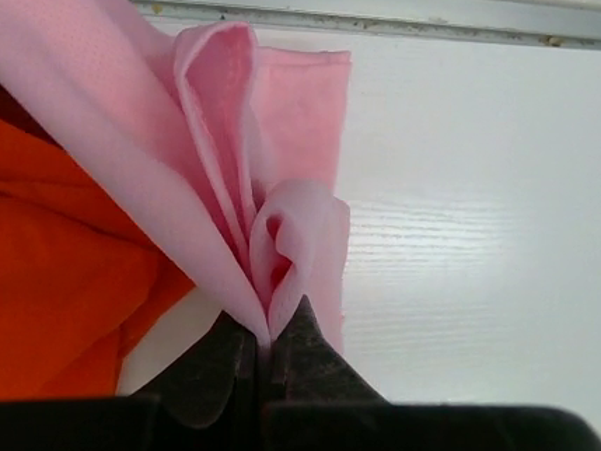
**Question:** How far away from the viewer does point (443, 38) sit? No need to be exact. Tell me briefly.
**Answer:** It's 34 centimeters away.

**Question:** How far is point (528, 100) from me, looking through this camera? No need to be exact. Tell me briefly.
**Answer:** I'd say 36 centimeters.

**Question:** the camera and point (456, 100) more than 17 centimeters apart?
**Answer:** Yes

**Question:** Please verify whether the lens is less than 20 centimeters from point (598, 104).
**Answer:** No

